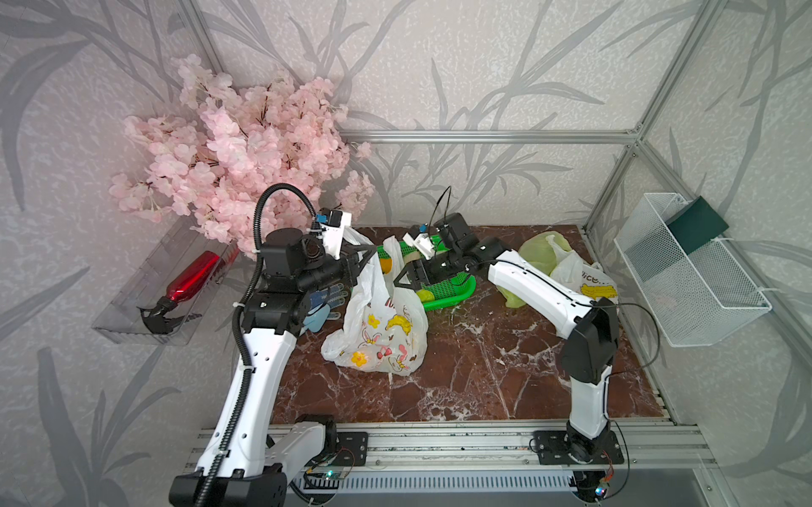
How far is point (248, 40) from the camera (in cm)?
77.9
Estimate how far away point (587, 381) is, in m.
0.512
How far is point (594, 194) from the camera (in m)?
1.164
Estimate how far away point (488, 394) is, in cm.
83.7
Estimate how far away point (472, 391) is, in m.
0.840
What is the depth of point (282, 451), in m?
0.509
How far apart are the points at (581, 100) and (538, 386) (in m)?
0.823
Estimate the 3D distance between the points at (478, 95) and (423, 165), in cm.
28.1
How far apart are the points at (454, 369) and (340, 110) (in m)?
0.744
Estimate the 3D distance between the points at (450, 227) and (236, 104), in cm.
56.6
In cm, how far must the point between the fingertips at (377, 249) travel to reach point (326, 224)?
13.5
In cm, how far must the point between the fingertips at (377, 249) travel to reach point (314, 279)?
15.6
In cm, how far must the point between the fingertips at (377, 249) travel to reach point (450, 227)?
16.1
